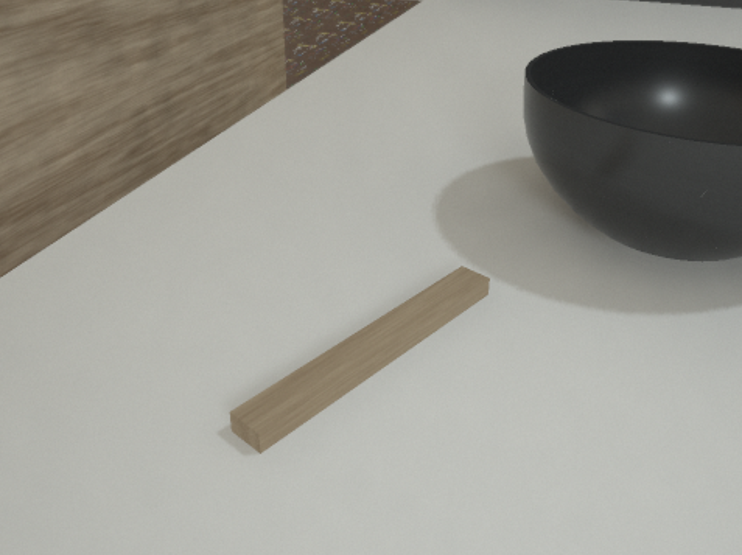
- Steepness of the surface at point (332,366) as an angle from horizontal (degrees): 0
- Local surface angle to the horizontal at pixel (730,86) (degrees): 80
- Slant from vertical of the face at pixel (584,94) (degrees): 15
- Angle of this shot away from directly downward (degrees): 58
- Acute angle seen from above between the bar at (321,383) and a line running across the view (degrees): 47
